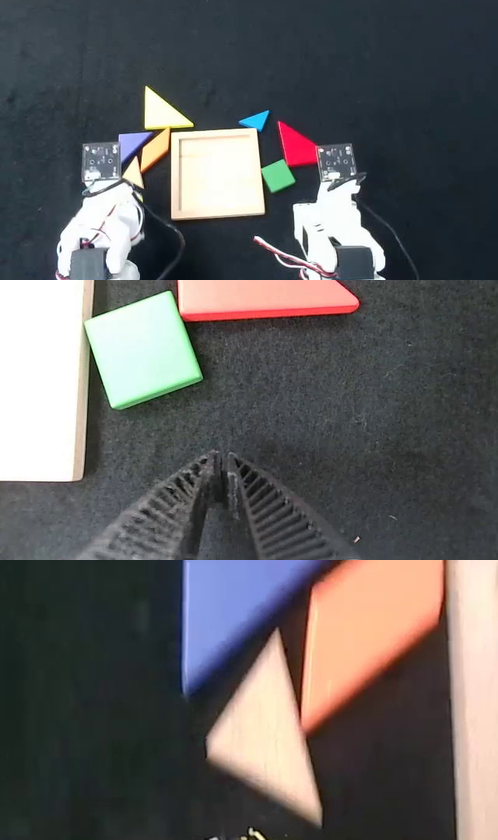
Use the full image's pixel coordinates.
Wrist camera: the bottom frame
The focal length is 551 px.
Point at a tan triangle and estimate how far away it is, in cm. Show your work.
Position in the image: (263, 735)
Edge pixels: (207, 750), (299, 727)
Size in pixels = √((299 − 207)² + (750 − 727)²) = 95 px
True size ≈ 2.6 cm
Distance = focal length × true size ÷ size in pixels = 551 × 2.6 ÷ 95 = 15.1 cm
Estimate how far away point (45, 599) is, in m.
0.160
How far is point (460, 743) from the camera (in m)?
0.149
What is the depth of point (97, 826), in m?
0.148
